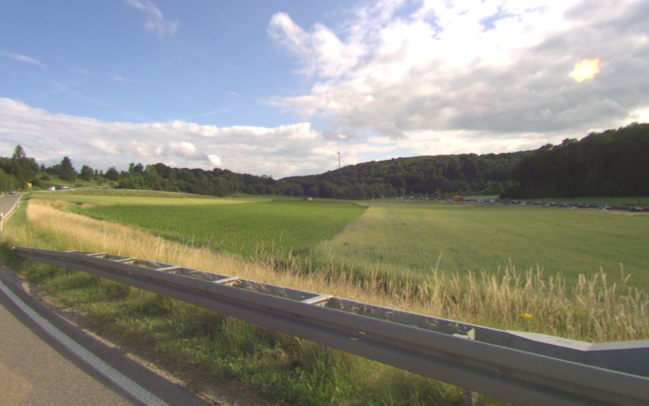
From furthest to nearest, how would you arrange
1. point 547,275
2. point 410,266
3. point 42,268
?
point 547,275 → point 410,266 → point 42,268

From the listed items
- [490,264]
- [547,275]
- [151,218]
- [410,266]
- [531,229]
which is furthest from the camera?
[531,229]

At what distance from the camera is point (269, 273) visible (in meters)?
20.8

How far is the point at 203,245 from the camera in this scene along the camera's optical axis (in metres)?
33.1

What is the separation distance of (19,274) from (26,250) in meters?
1.45

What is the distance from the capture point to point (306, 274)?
22688mm

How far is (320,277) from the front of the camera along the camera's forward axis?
22.2m

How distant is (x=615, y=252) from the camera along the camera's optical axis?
45301 millimetres

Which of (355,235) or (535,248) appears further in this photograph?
(535,248)

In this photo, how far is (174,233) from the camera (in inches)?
1634

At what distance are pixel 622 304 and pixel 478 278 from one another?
22.1 ft

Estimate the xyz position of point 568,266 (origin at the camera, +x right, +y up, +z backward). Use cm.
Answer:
(1835, -465, -3266)

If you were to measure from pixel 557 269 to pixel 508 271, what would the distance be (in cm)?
492

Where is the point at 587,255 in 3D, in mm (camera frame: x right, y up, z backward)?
(24645, -4833, -40851)

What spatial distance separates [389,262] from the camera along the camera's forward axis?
26.9m

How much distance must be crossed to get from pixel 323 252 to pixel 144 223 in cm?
3511

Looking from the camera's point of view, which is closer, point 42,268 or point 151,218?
point 42,268

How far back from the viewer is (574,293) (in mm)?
22304

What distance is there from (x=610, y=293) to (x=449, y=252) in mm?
13768

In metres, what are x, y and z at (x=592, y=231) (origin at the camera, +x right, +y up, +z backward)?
(44.81, -4.70, -73.01)

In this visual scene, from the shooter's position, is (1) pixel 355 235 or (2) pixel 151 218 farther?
(2) pixel 151 218

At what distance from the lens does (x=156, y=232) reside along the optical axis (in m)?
40.0

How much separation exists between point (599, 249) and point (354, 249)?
33.3m
